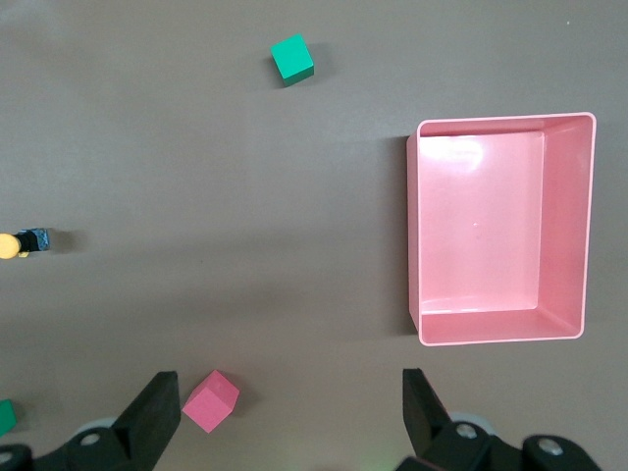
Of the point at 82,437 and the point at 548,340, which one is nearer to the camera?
the point at 82,437

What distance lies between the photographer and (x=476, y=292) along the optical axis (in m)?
0.65

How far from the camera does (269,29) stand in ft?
1.91

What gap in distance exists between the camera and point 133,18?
0.58 metres

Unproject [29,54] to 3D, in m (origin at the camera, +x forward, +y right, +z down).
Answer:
(0.588, -0.447, -0.285)

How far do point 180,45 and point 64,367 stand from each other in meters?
0.59

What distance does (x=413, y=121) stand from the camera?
602 mm

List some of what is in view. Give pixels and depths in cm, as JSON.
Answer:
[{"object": "button", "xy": [22, 242], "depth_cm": 55.2}]

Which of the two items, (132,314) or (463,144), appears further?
(132,314)

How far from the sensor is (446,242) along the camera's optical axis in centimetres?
63.4

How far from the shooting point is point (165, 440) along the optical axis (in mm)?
134

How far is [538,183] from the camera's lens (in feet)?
2.03

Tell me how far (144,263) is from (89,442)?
588mm

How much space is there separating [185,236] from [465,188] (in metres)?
0.47

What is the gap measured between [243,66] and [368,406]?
2.021 feet

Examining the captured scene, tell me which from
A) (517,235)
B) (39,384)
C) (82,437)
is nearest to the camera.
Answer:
(82,437)

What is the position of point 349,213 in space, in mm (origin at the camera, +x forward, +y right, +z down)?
(627, 55, -39)

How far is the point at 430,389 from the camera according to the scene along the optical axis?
0.13 meters
